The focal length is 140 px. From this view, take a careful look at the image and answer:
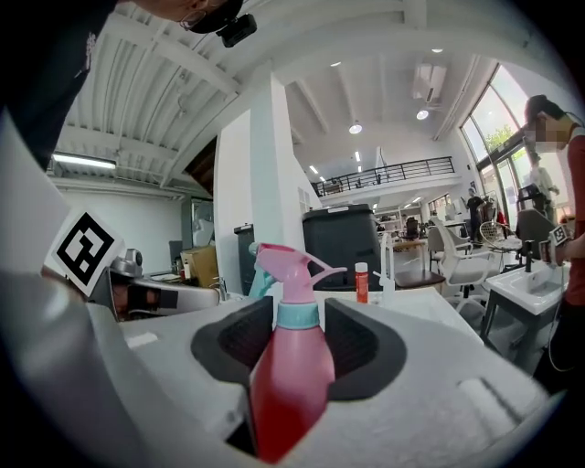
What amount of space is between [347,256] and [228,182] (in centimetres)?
152.4

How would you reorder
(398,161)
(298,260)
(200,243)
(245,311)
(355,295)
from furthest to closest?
1. (398,161)
2. (200,243)
3. (355,295)
4. (298,260)
5. (245,311)

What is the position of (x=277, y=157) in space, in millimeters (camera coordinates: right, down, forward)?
(-101, -428, 740)

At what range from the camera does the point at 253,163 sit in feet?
2.67

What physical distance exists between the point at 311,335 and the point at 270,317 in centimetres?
3.3

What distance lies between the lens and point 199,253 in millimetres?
1318

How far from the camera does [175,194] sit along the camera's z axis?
288.6cm

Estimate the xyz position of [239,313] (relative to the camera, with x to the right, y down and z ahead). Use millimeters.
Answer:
(-31, 47, 69)

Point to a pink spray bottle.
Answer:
(290, 366)

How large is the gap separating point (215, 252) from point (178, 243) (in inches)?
101.62

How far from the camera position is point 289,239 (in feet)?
2.48

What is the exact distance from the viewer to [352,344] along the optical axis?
2.45 inches

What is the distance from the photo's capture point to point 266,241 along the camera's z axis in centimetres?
76.0

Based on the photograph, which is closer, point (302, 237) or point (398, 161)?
point (302, 237)

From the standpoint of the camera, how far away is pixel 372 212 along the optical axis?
86.2 cm

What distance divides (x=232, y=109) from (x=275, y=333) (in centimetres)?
197.8

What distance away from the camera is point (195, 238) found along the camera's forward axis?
1.92 meters

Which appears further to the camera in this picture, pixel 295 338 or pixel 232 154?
pixel 232 154
